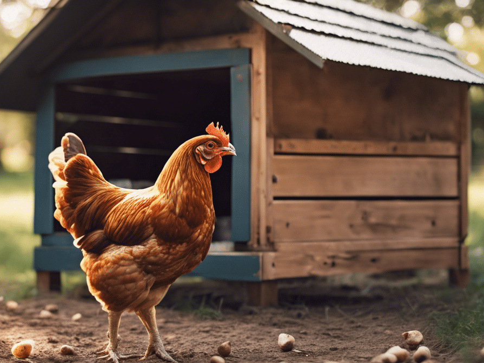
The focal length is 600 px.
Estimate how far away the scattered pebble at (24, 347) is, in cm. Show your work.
Opposite edges: (11, 348), (33, 348)
Real size: about 12.8 cm
Size in pixels = 33 - 11 = 22 px
Distance from the camera = focal length * real size / size in pixels = 600 * 12.8 / 22 = 349.1 cm
